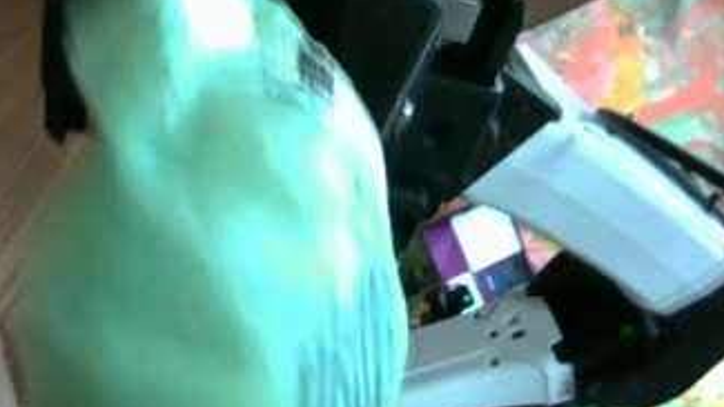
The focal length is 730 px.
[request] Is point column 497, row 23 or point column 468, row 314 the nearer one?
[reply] point column 497, row 23
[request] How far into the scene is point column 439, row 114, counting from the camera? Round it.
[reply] 18 centimeters
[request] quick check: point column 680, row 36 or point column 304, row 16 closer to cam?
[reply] point column 304, row 16
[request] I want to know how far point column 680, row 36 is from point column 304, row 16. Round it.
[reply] 295 centimeters
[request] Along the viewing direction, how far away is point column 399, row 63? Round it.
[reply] 14 centimeters
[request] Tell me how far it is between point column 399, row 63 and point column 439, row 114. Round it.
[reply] 4 centimeters
